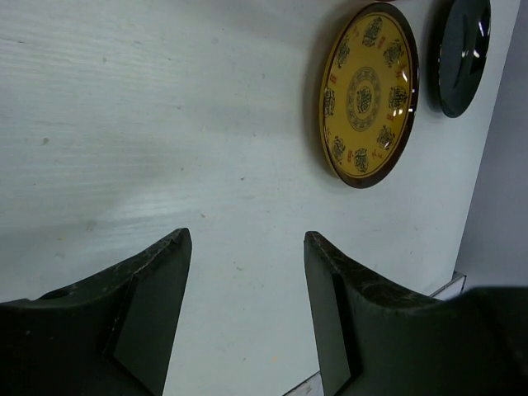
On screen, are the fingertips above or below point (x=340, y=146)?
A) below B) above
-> A) below
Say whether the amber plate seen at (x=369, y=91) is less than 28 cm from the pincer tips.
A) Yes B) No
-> A) Yes
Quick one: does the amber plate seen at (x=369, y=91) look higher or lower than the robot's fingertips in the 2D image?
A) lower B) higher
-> B) higher
